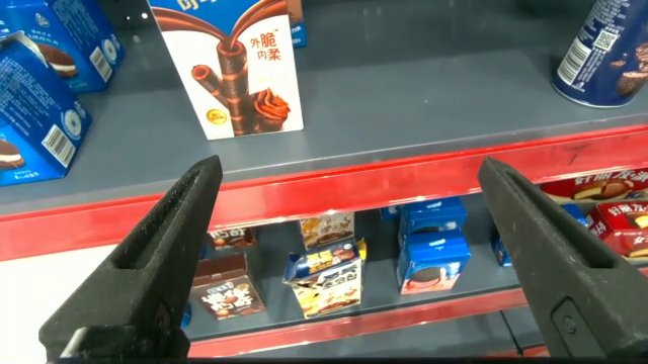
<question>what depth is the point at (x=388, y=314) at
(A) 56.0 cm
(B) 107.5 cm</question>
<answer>A</answer>
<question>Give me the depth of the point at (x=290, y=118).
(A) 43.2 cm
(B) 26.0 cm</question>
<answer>B</answer>
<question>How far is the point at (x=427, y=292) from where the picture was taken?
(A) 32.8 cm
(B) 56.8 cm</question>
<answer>B</answer>
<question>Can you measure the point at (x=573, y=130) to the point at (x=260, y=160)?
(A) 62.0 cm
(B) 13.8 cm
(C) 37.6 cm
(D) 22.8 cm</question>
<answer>D</answer>
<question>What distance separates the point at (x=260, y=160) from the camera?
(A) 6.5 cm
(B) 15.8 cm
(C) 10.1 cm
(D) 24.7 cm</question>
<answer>D</answer>
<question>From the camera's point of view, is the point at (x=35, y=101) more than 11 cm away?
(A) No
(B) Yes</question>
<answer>B</answer>
